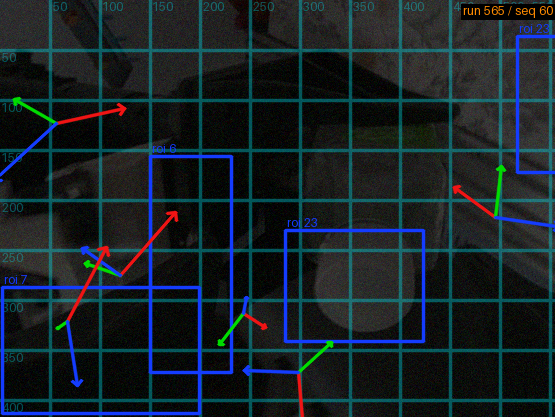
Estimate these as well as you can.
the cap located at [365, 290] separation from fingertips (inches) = 0.8
